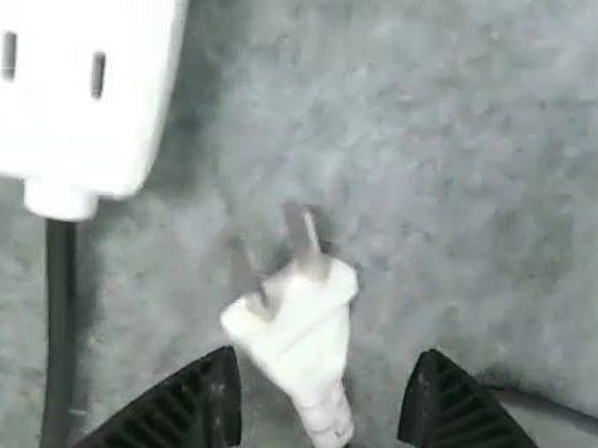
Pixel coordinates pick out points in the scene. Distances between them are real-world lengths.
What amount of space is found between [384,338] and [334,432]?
0.076 ft

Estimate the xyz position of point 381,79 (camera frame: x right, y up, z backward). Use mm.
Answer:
(14, 25, -112)

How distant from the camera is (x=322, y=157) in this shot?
11.7cm

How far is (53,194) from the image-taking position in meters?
0.104

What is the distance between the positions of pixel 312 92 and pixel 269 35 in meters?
0.012

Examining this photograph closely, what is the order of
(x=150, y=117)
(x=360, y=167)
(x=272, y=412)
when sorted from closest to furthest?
(x=150, y=117)
(x=360, y=167)
(x=272, y=412)

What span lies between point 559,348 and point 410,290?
0.036 m

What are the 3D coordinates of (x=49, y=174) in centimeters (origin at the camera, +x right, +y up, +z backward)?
(-3.8, 0.7, -9.8)

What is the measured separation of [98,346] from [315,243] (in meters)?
0.049

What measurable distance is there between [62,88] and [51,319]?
0.050 m

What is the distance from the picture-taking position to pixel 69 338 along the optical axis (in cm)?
12.4

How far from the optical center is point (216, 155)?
116 millimetres

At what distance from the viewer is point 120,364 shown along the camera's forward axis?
5.19 inches

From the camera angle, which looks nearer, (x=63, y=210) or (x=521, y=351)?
(x=63, y=210)

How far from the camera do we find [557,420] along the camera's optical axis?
145 millimetres

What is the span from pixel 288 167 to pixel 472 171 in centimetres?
3.4

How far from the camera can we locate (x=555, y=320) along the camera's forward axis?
0.441ft

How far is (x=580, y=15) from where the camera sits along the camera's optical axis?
0.362ft

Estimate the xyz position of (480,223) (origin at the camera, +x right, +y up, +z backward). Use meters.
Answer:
(0.035, 0.000, -0.124)

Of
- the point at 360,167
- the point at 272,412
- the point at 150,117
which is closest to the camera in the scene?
the point at 150,117

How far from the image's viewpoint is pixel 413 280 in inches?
5.05

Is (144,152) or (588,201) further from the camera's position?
(588,201)
